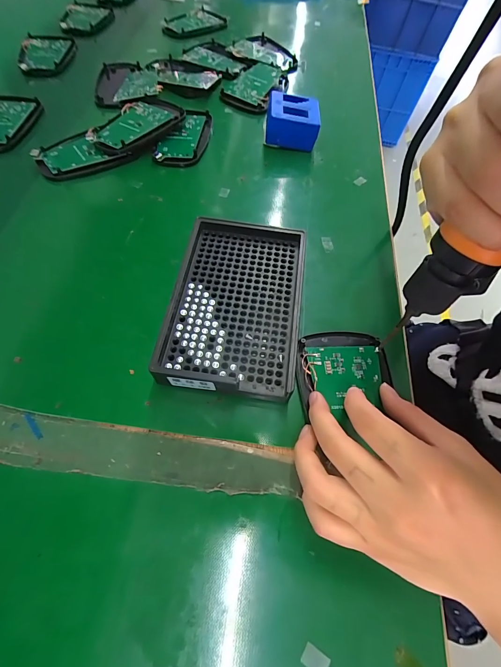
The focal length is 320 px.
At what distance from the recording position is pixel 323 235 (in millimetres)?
288

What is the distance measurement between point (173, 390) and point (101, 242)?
0.15 meters

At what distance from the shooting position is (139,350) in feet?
0.74

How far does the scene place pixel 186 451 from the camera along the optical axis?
7.69 inches

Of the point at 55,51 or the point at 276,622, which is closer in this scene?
the point at 276,622

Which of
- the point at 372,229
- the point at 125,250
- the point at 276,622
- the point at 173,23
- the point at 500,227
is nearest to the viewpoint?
the point at 500,227

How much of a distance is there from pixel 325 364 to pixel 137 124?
0.31 meters

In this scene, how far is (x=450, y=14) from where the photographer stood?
3.986 ft

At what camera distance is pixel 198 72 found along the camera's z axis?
1.340ft

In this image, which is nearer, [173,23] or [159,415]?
[159,415]

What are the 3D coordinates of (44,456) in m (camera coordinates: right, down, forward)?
(-0.124, 0.074, 0.190)

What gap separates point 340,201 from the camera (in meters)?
0.31

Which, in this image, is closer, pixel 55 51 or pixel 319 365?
pixel 319 365

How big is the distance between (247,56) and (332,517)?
541mm

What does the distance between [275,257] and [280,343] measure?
77 mm

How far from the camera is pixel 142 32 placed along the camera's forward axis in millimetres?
477

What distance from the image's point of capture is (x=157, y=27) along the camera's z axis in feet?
1.52

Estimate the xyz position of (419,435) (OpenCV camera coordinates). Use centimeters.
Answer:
(9.5, 5.7, 17.9)

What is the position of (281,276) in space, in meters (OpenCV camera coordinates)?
(0.024, -0.044, 0.245)

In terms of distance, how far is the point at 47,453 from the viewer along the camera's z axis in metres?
0.19

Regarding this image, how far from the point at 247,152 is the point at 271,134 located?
30 mm

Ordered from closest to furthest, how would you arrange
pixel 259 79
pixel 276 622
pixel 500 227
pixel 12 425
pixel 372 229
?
pixel 500 227 < pixel 276 622 < pixel 12 425 < pixel 372 229 < pixel 259 79

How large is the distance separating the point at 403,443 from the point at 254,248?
0.574 feet
